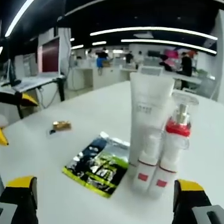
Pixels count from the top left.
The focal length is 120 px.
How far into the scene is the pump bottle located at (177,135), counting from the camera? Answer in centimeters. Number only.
14.2
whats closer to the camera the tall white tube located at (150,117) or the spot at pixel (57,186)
tall white tube located at (150,117)
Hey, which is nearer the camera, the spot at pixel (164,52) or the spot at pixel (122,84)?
spot at pixel (122,84)
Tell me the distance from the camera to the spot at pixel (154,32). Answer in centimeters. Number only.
361.5
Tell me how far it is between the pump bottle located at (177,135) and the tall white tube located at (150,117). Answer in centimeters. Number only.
4.4
